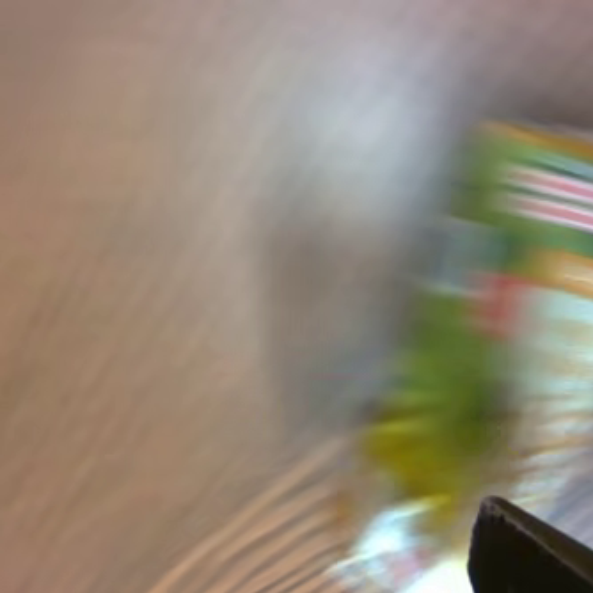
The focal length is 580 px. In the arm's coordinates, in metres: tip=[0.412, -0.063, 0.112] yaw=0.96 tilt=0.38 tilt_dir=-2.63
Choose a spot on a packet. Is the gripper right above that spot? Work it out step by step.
Packet: at (556, 327)
Where the gripper would land: (332, 334)
Error right in the image ≈ 0.067 m
Error up in the image ≈ 0.010 m
Image right, in the arm's axes = (cos(yaw), sin(yaw)) = (cos(0.96), sin(0.96)) = (0.574, 0.819)
Image up, in the arm's axes = (-sin(yaw), cos(yaw)) = (-0.819, 0.574)
Move = error right × image right + error up × image up = 0.067 × (0.574, 0.819) + 0.010 × (-0.819, 0.574) = (0.030, 0.061) m
Goal = tip + move = (0.412, -0.063) + (0.030, 0.061) = (0.442, -0.002) m
Distance to move = √(0.030² + 0.061²) = 0.068 m
Lined up (within 0.02 m)? 0.068 ≥ 0.02, so no
